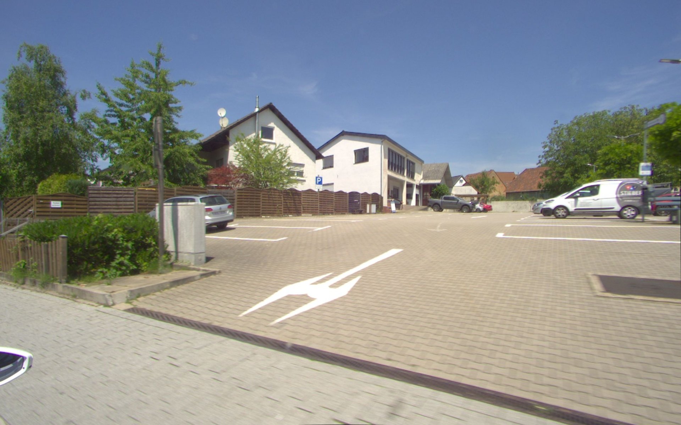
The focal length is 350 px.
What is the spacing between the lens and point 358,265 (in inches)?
281

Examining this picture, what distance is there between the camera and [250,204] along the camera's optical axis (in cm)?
2120

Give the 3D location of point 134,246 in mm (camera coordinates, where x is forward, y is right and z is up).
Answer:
(7575, -4479, -577)

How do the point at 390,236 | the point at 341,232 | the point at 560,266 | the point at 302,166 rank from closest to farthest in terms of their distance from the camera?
the point at 560,266
the point at 390,236
the point at 341,232
the point at 302,166

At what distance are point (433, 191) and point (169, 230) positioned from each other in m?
43.0

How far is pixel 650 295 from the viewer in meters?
4.54

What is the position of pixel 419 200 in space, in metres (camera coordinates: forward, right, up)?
(48.95, 11.09, 2.52)

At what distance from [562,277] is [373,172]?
30.0 metres

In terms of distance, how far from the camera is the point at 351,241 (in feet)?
32.8

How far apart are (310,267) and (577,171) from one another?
61827 millimetres

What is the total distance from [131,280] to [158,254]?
113 cm

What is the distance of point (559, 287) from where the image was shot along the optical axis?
16.8ft

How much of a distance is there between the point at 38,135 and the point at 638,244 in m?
26.3

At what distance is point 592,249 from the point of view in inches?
295

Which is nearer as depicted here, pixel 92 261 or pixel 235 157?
pixel 92 261

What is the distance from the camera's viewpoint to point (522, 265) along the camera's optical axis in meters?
6.56

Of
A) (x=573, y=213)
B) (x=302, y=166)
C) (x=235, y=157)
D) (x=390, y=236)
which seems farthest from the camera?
(x=302, y=166)

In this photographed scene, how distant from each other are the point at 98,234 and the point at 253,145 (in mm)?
17048

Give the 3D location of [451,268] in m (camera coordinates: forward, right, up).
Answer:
(6.54, 2.08, -0.89)

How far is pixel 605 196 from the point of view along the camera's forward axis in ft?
50.5

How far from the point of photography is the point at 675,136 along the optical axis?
35.6 ft

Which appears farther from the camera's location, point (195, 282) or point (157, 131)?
point (157, 131)

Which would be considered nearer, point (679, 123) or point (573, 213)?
point (679, 123)
